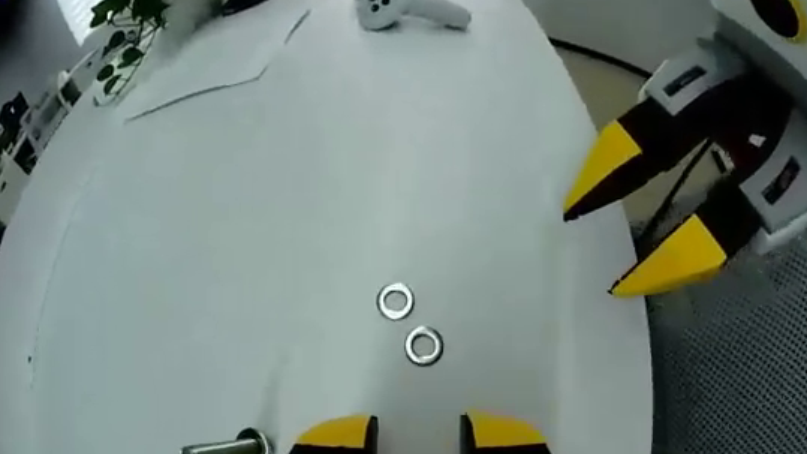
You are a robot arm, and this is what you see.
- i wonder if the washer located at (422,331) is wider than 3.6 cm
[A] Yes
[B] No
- [B]
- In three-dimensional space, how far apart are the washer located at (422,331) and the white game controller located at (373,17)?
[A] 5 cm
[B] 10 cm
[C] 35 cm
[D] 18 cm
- [C]
